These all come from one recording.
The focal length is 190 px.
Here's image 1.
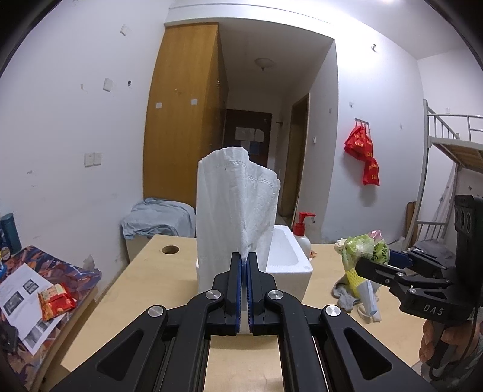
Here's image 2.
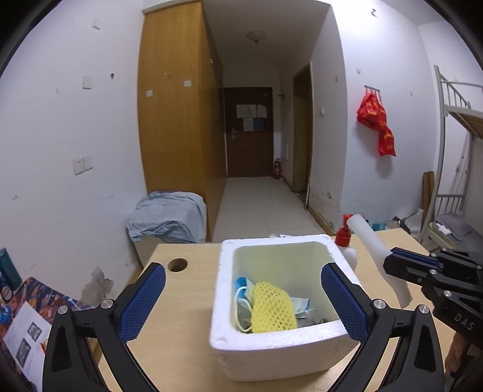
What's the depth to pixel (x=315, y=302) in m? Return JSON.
{"result_m": 0.3}
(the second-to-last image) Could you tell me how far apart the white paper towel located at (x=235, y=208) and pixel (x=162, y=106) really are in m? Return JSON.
{"result_m": 1.8}
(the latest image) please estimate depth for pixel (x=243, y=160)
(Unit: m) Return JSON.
{"result_m": 4.0}
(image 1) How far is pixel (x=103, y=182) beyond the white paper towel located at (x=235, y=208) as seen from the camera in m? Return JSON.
{"result_m": 0.9}
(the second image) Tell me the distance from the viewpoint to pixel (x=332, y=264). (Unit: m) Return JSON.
{"result_m": 0.1}
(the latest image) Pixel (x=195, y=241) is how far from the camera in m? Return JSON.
{"result_m": 1.4}
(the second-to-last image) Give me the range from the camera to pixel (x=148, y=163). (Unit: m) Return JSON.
{"result_m": 1.6}
